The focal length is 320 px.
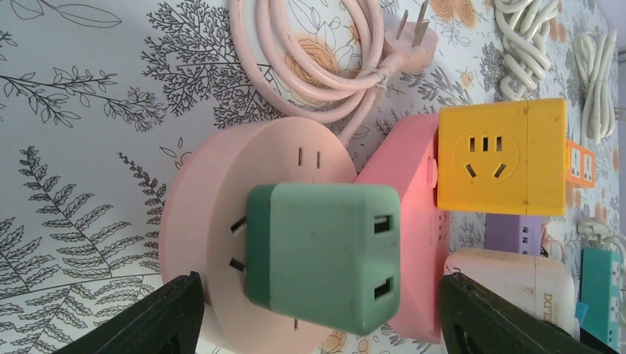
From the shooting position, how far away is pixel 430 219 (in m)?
0.17

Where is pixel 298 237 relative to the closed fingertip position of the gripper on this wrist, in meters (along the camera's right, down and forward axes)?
(-0.007, -0.016, 0.000)

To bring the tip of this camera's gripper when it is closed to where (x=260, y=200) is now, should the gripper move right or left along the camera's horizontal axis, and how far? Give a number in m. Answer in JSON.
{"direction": "left", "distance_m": 0.020}

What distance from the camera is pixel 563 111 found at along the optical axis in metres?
0.15

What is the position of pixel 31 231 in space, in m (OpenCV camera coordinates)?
(-0.102, 0.020, 0.114)

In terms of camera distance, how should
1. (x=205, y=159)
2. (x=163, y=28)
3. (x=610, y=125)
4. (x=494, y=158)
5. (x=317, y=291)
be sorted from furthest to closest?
1. (x=610, y=125)
2. (x=494, y=158)
3. (x=163, y=28)
4. (x=205, y=159)
5. (x=317, y=291)

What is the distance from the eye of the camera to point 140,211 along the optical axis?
5.29 inches

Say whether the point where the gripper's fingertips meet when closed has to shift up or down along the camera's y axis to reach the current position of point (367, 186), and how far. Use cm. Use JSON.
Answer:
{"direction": "up", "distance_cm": 3.2}

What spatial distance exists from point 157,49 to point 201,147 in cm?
5.5

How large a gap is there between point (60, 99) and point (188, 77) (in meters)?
0.05

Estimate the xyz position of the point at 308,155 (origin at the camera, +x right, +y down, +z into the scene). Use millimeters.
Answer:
(-2, -9, 136)

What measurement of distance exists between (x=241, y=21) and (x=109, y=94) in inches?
2.88

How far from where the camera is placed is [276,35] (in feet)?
0.58

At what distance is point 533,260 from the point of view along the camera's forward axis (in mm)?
165

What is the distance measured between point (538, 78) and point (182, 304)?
39.2 cm

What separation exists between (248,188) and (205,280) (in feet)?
0.11

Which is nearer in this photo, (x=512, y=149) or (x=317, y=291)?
(x=317, y=291)

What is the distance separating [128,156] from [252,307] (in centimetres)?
8.1

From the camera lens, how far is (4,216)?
110 millimetres

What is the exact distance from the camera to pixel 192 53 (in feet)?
0.49

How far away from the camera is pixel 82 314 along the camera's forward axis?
121 millimetres

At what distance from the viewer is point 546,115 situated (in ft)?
0.52

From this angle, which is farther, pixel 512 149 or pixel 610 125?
pixel 610 125

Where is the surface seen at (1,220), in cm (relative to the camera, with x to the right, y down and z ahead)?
(-10.8, 1.5, 10.9)

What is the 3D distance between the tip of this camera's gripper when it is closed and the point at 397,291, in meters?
0.02

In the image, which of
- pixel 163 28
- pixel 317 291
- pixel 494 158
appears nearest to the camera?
pixel 317 291

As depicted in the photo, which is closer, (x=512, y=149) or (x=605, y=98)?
(x=512, y=149)
